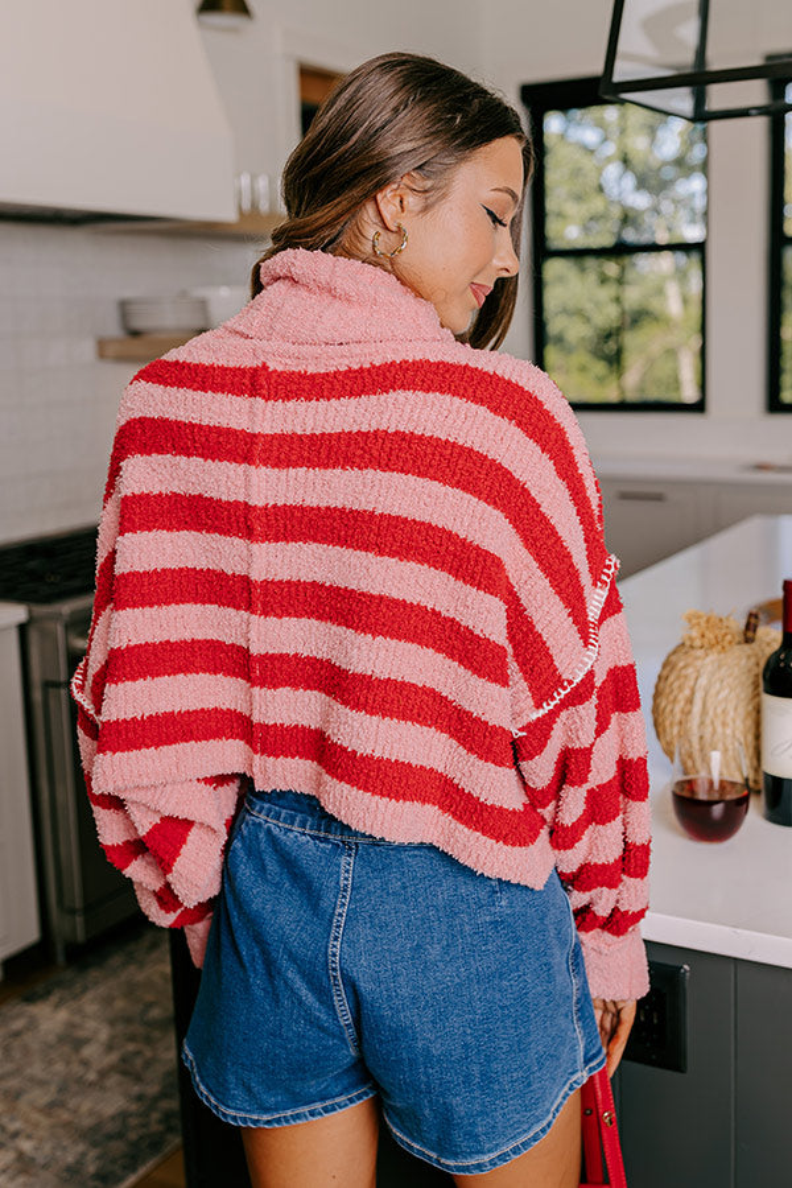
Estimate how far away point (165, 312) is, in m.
3.697
